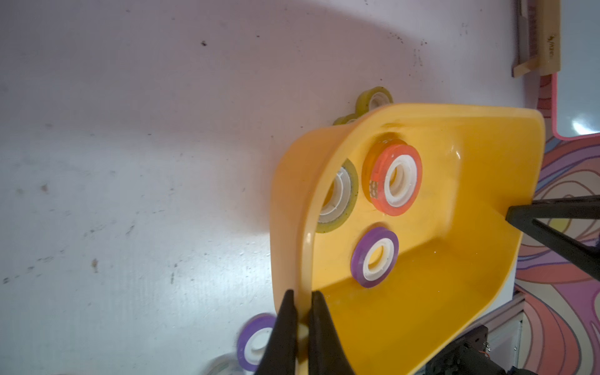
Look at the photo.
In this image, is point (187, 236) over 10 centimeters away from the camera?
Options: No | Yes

Yes

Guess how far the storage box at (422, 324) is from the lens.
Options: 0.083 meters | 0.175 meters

0.175 meters

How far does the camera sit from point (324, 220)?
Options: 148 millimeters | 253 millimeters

148 millimeters

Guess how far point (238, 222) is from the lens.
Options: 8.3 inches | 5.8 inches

8.3 inches

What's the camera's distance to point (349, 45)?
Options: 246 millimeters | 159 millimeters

246 millimeters

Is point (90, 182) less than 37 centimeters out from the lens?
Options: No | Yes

Yes

